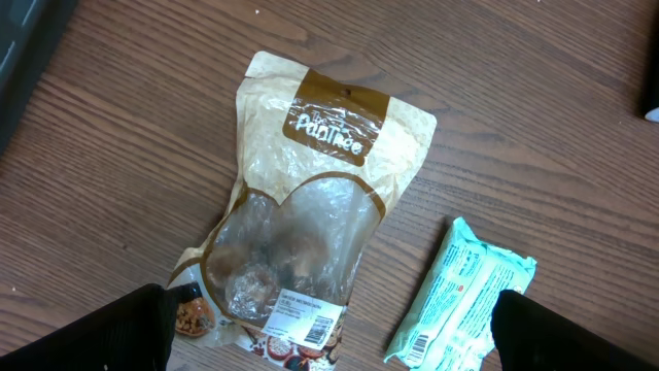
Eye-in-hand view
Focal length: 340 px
Wrist-cam up/down from the gripper's centerline toward the mint-green packet ... Down
left or right from the gripper to the mint-green packet ... Right
the mint-green packet camera distance ... 26 centimetres
